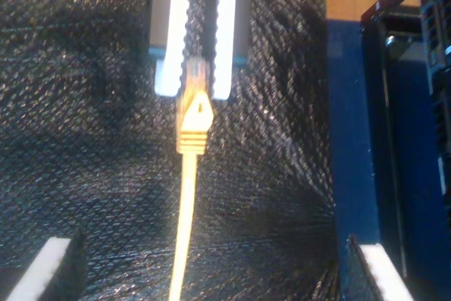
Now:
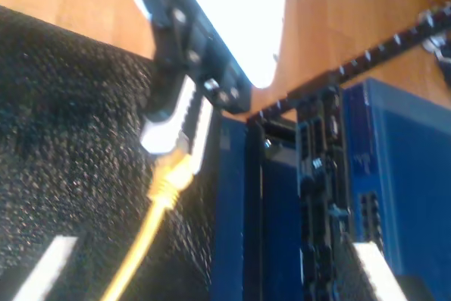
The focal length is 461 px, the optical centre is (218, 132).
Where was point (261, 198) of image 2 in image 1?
[387, 106]
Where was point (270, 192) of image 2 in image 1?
[399, 98]
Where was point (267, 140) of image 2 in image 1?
[390, 37]
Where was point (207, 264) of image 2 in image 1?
[327, 187]
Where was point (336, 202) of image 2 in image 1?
out of view
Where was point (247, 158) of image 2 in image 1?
[366, 63]
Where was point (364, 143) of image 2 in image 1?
out of view
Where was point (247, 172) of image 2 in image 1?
[368, 79]
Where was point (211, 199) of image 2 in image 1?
[323, 114]
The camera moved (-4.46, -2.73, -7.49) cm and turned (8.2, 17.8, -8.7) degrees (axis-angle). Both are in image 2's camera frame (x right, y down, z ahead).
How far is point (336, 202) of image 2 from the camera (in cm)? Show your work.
Match in image 1: out of view, so can't triangulate
Estimated depth: about 56.0 cm
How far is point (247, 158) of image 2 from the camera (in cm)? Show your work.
Match in image 1: (366, 63)
Lens distortion: small
With the camera's turn undone = (366, 63) rotated by (-8.2, -17.8, 8.7) degrees = (221, 143)
Parallax in x = 221 - 247 = -26 px
Pixels from centre = 221 - 218 = 3 px
Depth = (focal length * move right - pixels from centre * move ahead) / parallax = (461 * (-4.46) - 3 * (-7.49)) / (-26) = (-2056.06 - (-22.47)) / (-26) = -2033.59 / (-26) = 78.2 cm
